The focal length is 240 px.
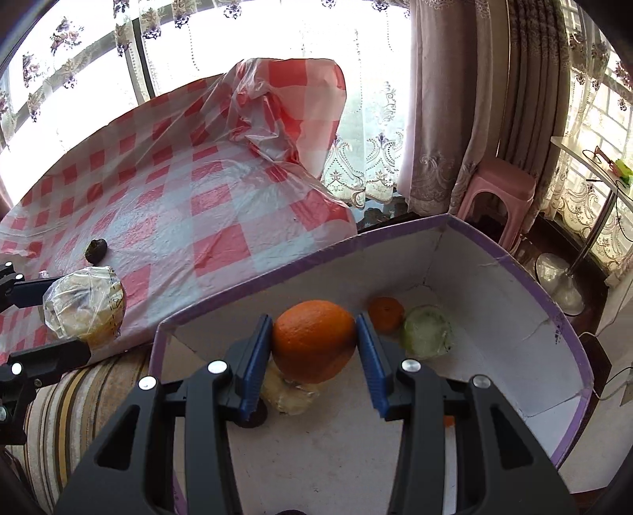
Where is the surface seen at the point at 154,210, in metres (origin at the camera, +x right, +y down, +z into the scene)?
(-0.243, -0.075, 0.306)

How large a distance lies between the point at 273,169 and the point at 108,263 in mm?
271

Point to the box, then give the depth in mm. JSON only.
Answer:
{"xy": [514, 269], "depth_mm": 173}

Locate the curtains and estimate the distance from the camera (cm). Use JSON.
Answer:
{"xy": [447, 99], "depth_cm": 64.6}

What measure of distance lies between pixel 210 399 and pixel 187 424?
0.012 metres

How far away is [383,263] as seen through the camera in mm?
243

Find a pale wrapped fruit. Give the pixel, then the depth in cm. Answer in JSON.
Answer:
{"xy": [291, 394], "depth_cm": 20.3}

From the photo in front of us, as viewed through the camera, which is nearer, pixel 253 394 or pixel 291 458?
pixel 253 394

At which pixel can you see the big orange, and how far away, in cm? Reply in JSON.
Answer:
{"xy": [313, 341], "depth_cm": 10.2}

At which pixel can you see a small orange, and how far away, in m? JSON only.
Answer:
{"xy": [386, 313], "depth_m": 0.251}

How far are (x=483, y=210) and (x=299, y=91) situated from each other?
130.5 centimetres

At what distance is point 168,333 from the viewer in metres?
0.169

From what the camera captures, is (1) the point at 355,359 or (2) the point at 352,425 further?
(1) the point at 355,359

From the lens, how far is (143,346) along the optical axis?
19.2cm

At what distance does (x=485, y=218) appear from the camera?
1166 millimetres

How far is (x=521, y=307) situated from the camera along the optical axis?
0.172m

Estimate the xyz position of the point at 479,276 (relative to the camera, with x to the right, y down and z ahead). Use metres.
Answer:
(0.174, 0.017, 0.216)

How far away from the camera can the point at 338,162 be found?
1.019 metres

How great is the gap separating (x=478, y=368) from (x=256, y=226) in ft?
0.972

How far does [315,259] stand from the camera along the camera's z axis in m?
0.207

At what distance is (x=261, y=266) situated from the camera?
0.675 feet

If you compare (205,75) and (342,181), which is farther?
(342,181)

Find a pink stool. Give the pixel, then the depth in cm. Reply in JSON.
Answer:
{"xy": [497, 190], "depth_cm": 73.7}
